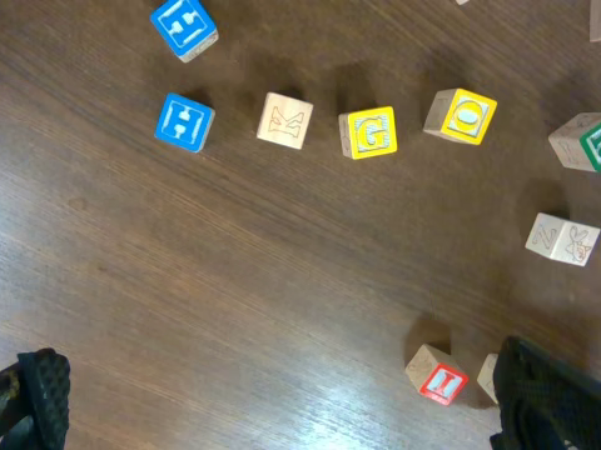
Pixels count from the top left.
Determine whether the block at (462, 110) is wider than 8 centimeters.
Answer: no
